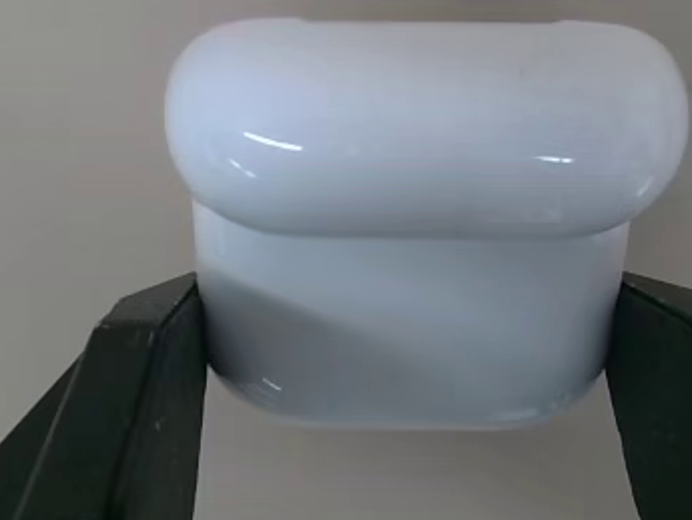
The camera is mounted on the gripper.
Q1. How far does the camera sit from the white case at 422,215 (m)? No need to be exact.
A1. 0.08 m

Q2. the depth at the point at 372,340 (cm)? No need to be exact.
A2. 9 cm

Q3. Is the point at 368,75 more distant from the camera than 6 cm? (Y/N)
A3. Y

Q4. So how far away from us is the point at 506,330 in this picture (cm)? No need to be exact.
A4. 9 cm

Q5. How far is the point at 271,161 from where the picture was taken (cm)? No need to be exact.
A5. 7 cm

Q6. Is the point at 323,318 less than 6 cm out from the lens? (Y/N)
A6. N

